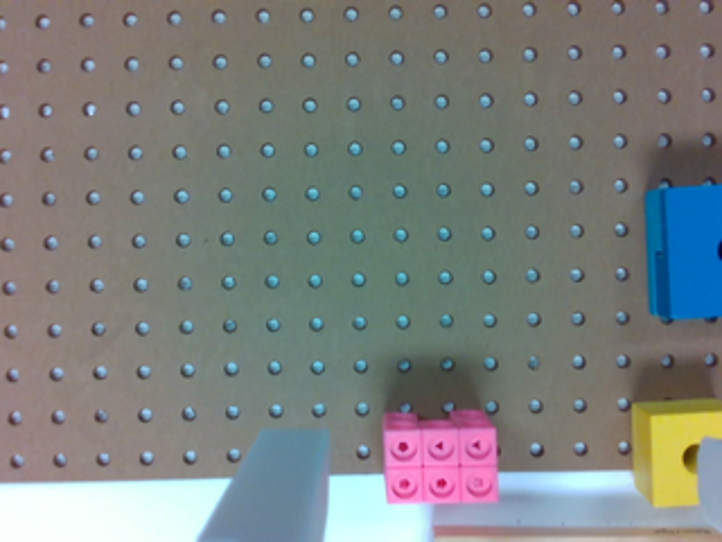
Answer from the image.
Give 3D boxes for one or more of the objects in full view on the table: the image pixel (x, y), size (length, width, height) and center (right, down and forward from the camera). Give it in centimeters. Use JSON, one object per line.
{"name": "pink toy block", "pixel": [477, 436], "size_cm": [2.2, 2.0, 4.1], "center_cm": [6.1, 9.2, 38.5]}
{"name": "pink toy block", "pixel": [402, 436], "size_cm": [2.1, 2.0, 4.2], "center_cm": [2.2, 9.2, 38.5]}

